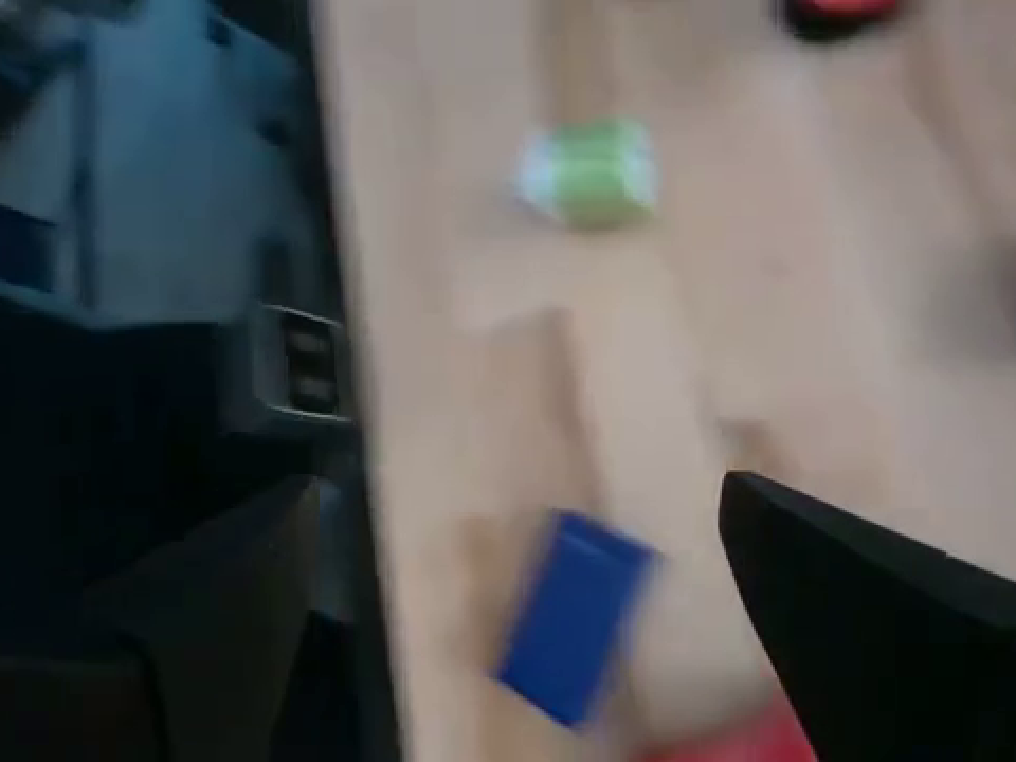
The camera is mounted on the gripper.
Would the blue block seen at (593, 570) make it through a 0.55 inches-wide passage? Nope.
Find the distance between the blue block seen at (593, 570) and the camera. It's roughly 22.7 centimeters from the lens.
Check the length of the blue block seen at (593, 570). It measures roughly 6.3 centimeters.
